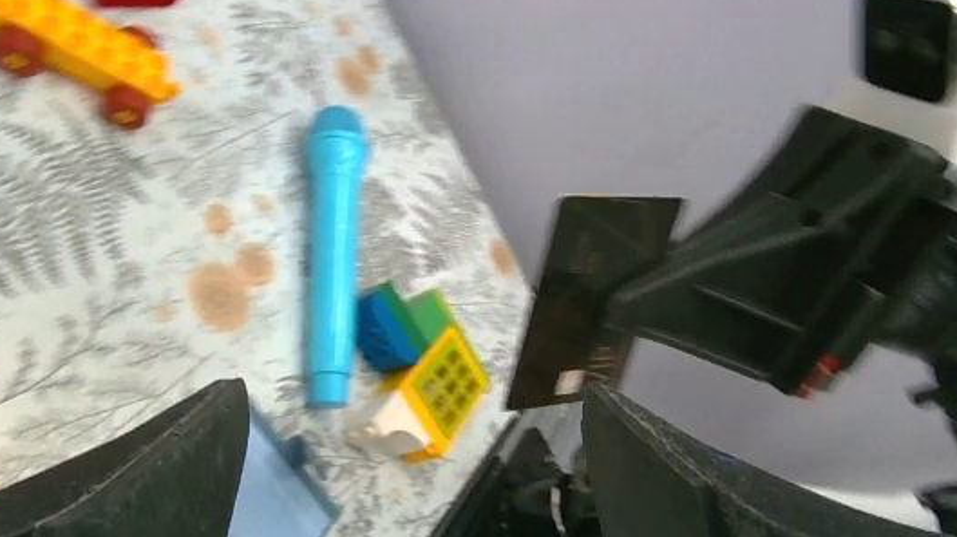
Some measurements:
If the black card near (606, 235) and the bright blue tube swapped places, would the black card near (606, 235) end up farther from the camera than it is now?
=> yes
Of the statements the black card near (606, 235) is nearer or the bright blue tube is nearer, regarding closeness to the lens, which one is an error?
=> the bright blue tube is nearer
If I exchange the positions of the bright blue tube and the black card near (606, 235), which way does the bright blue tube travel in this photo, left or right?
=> right
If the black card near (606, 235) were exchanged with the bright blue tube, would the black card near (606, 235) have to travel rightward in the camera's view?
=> no
